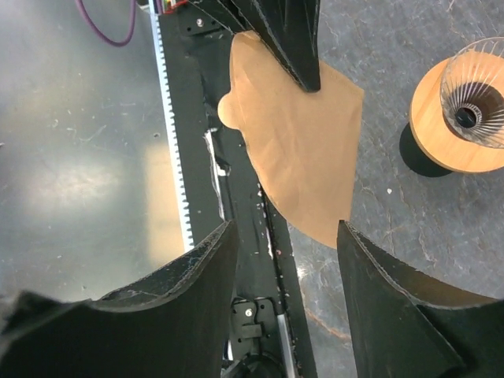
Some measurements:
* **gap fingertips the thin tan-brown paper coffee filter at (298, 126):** 2.9 inches
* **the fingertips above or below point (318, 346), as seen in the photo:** above
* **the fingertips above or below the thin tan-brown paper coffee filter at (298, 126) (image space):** below
